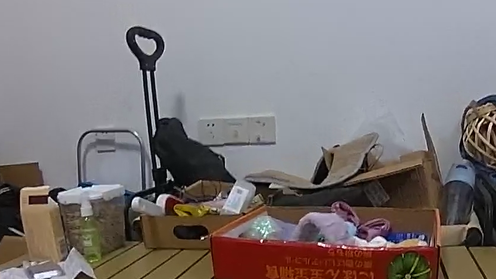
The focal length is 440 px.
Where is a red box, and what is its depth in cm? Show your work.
Pixel: (254, 262)
Opposite edges: (210, 245), (438, 252)
Apparent size = sqrt((438 - 210)^2 + (252 - 245)^2) = 228 px
Physical size: about 31.9 cm
Distance from the camera = focal length * physical size / apparent size = 440 * 31.9 / 228 = 61.6 cm
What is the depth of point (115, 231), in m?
0.844
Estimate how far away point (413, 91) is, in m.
1.263
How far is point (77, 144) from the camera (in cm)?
152.2
